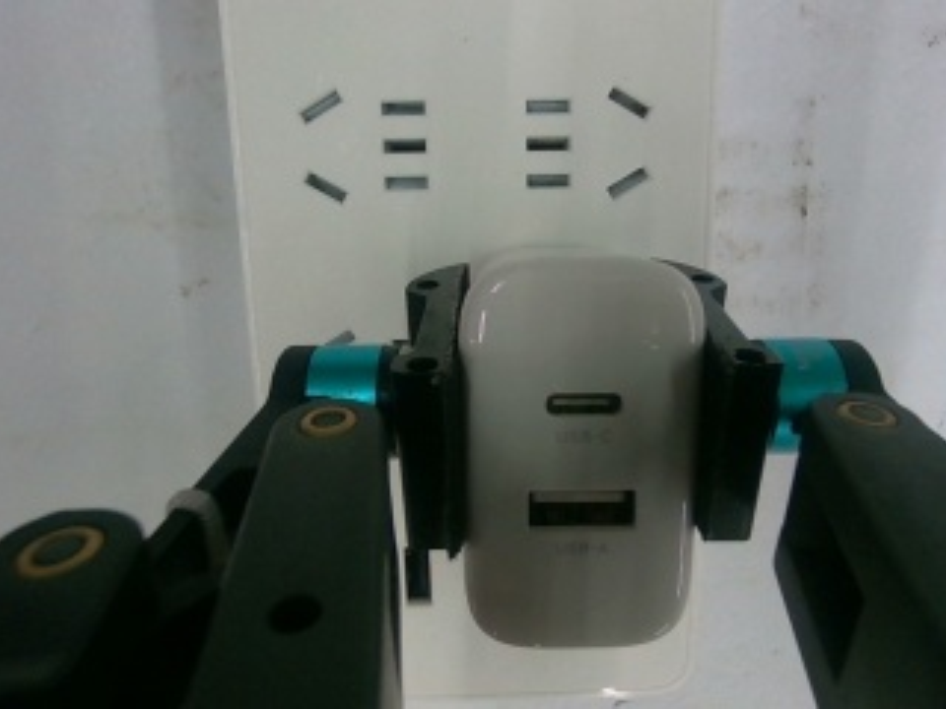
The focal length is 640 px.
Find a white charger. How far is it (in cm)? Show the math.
Location: (580, 317)
Endpoints: (582, 249), (582, 645)
Apparent size = 645 - 249 = 396 px
Real size ≈ 6.0 cm
Distance = focal length * real size / apparent size = 640 * 6.0 / 396 = 9.7 cm
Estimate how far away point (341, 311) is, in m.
0.114
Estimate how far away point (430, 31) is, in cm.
10.6
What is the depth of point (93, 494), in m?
0.150
